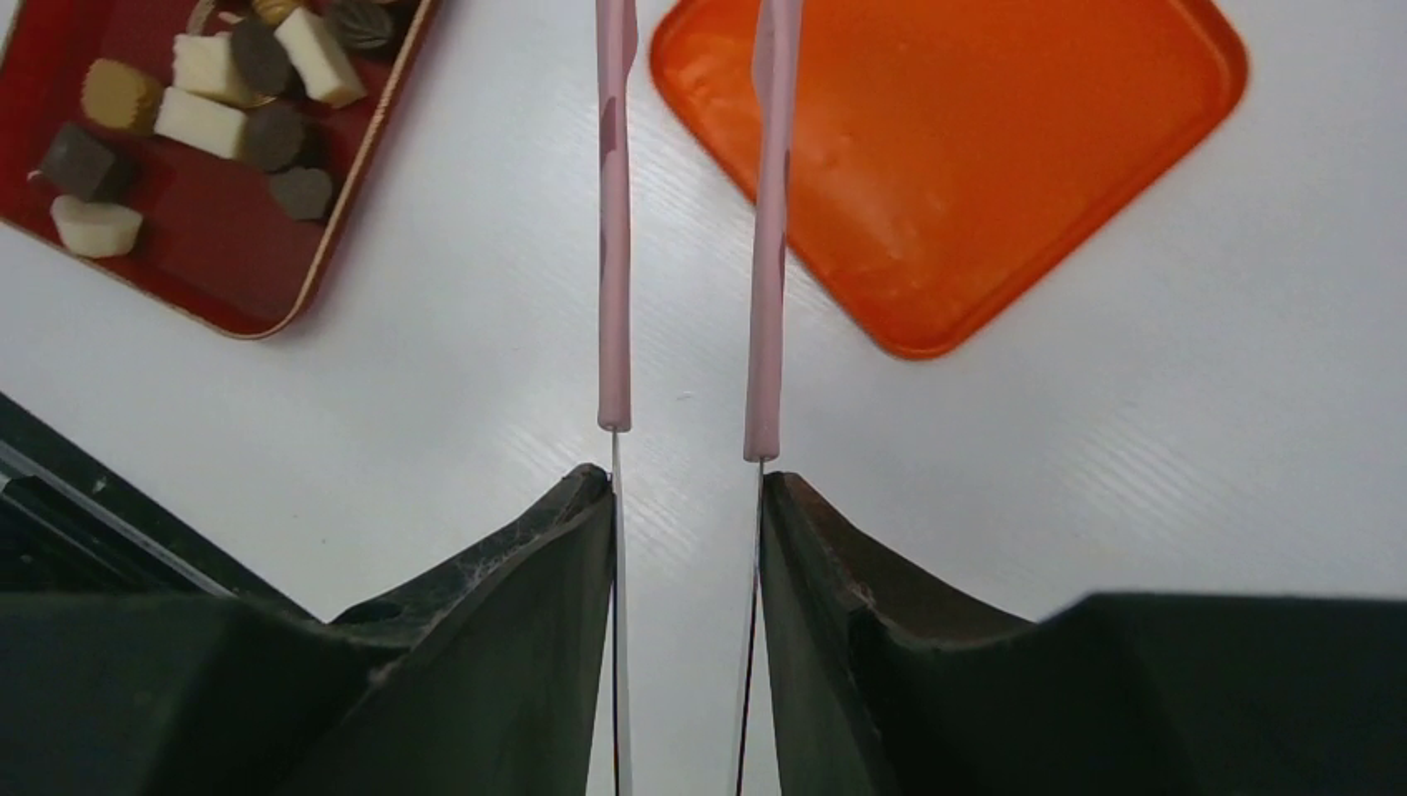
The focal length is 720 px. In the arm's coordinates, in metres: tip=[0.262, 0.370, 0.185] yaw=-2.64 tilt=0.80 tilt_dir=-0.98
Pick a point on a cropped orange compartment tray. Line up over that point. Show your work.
Cropped orange compartment tray: at (999, 115)
Where the gripper would land: (724, 406)
Gap right in the image ≈ 0.114 m
Gap up in the image ≈ 0.125 m
Image right, in the arm's axes = (cos(yaw), sin(yaw)) = (cos(-2.64), sin(-2.64)) = (-0.877, -0.481)
Image up, in the arm's axes = (-sin(yaw), cos(yaw)) = (0.481, -0.877)
Move = gap right · image right + gap up · image up = 0.114 · (-0.877, -0.481) + 0.125 · (0.481, -0.877) = (-0.040, -0.164) m
Target = tip + move = (0.262, 0.370) + (-0.040, -0.164) = (0.222, 0.206) m
Length of the move = √((-0.040)² + (-0.164)²) = 0.169 m
Lined up before the move (within 0.02 m)? 0.169 ≥ 0.02, so no
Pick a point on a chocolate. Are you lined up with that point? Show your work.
Chocolate: at (85, 166)
Where the gripper would land: (724, 406)
Gap right in the image ≈ -0.283 m
Gap up in the image ≈ 0.102 m
Image right, in the arm's axes = (cos(yaw), sin(yaw)) = (cos(-2.64), sin(-2.64)) = (-0.877, -0.481)
Image up, in the arm's axes = (-sin(yaw), cos(yaw)) = (0.481, -0.877)
Move = gap right · image right + gap up · image up = -0.283 · (-0.877, -0.481) + 0.102 · (0.481, -0.877) = (0.297, 0.047) m
Target = tip + move = (0.262, 0.370) + (0.297, 0.047) = (0.559, 0.417) m
Length of the move = √(0.297² + 0.047²) = 0.301 m
Lined up (within 0.02 m)? 0.301 ≥ 0.02, so no
